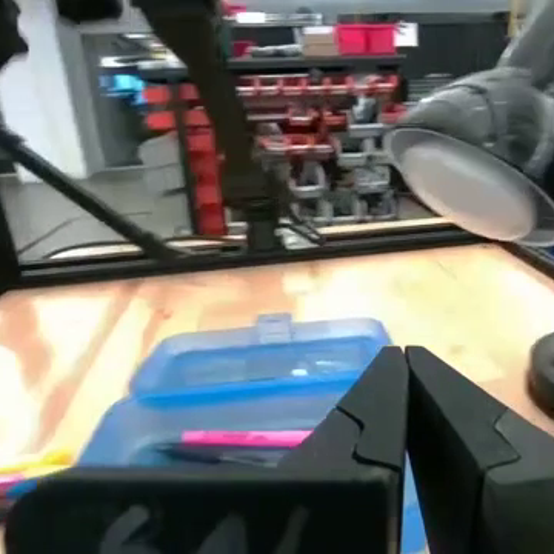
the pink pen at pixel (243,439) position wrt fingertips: left: 8.6 cm, down: 17.0 cm, forward: 18.9 cm
